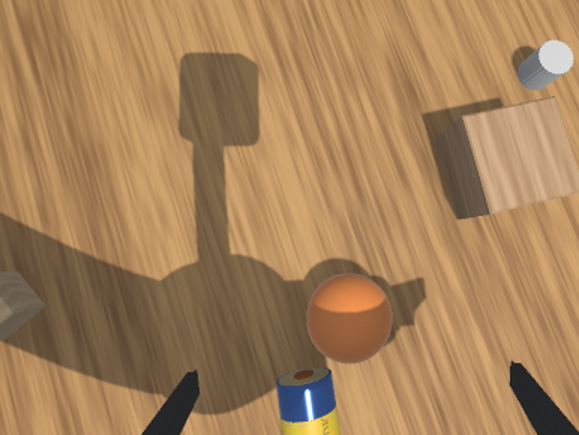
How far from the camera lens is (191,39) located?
0.773ft

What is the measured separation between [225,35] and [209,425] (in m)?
0.201

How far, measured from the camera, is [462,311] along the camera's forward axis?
0.218 m

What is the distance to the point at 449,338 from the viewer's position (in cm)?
21.8

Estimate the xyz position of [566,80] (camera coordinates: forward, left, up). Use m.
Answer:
(0.221, -0.159, 0.079)

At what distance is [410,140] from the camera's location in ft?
0.738

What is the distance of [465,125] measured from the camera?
0.588 ft

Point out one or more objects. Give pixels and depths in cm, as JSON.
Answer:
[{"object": "cube", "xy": [509, 158], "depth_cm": 17.6}, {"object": "ball", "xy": [348, 318], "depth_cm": 18.3}, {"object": "cap", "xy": [545, 65], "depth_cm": 19.9}]

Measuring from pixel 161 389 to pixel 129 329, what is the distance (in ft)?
0.107

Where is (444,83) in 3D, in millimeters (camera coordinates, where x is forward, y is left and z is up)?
(226, -88, 76)

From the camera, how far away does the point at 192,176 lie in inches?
9.10

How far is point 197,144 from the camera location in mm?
232

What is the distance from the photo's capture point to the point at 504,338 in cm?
21.6
